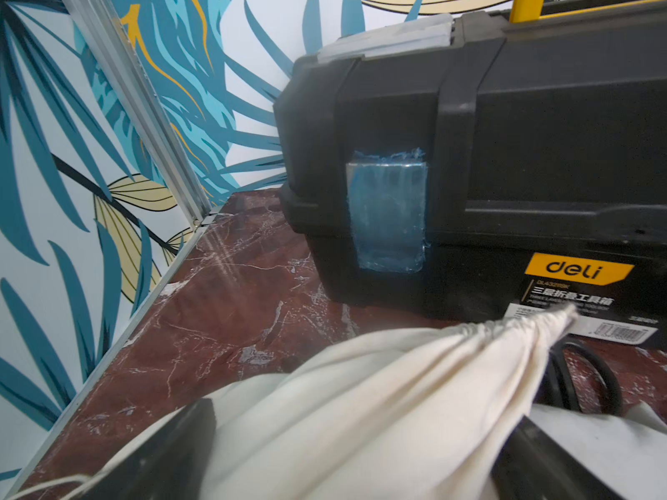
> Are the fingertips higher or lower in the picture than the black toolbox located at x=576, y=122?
lower
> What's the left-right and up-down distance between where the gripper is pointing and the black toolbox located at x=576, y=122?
10.2cm right; 7.9cm up
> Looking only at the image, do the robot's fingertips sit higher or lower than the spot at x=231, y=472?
higher
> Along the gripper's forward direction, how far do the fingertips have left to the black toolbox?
7.3cm
